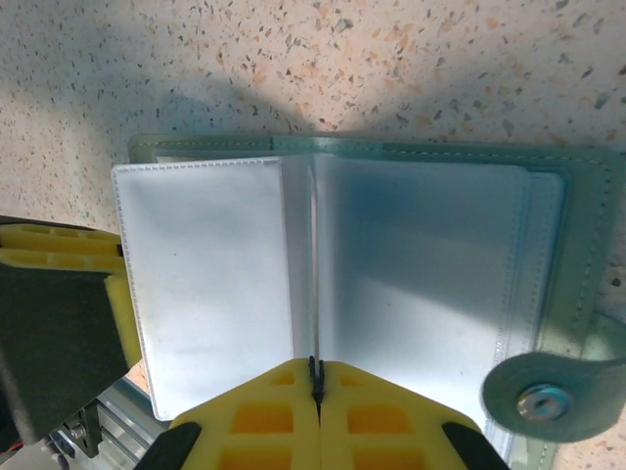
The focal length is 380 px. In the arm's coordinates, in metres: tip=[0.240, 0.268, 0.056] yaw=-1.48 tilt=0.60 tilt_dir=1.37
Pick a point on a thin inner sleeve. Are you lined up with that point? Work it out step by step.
Thin inner sleeve: at (357, 284)
Spot straight below the gripper: (388, 313)
Gap right in the image: about -0.012 m
Gap up in the image: about 0.007 m
Image right, in the arm's axes = (cos(yaw), sin(yaw)) = (cos(-1.48), sin(-1.48)) = (0.091, -0.996)
Image up, in the arm's axes = (-sin(yaw), cos(yaw)) = (0.996, 0.091)
Move = gap right * image right + gap up * image up = -0.012 * (0.091, -0.996) + 0.007 * (0.996, 0.091) = (0.006, 0.013) m
Goal = tip + move = (0.240, 0.268) + (0.006, 0.013) = (0.246, 0.281) m
Distance to move = sqrt(0.006^2 + 0.013^2) = 0.014 m
Lined up (within 0.02 m)? 0.014 < 0.02, so yes
